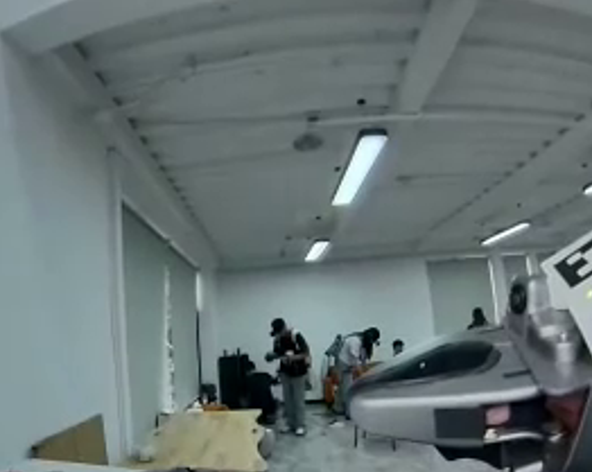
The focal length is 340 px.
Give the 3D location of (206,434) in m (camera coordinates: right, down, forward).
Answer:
(-0.499, 1.232, 1.834)

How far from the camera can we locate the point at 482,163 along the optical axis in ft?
11.416

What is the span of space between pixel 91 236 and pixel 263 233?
3099mm

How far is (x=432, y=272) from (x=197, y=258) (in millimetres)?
3383

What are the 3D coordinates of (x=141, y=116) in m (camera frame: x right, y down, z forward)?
(-0.972, -0.839, 2.113)

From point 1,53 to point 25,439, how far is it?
152.6cm

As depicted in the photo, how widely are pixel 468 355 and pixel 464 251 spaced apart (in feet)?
18.157

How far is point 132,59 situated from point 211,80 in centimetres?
47.5

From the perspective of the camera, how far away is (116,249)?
184.5 cm

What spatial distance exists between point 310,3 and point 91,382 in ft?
7.082

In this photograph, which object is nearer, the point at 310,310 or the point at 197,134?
the point at 197,134

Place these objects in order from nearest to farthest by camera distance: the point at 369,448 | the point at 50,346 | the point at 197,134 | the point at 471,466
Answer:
the point at 50,346
the point at 197,134
the point at 471,466
the point at 369,448

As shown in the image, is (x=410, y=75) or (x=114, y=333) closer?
(x=114, y=333)

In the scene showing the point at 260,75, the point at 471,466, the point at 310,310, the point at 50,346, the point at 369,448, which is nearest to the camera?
the point at 50,346

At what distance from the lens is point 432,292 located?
507.0cm

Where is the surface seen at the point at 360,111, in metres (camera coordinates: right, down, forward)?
(0.473, -0.878, 2.527)

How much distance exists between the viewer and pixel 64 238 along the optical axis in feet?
4.347

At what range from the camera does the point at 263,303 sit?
15.802 feet

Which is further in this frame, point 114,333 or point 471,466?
point 471,466

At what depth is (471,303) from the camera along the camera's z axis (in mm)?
5056

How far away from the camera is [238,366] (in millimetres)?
4596

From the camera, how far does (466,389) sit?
161mm

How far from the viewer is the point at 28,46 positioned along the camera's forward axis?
3.647ft
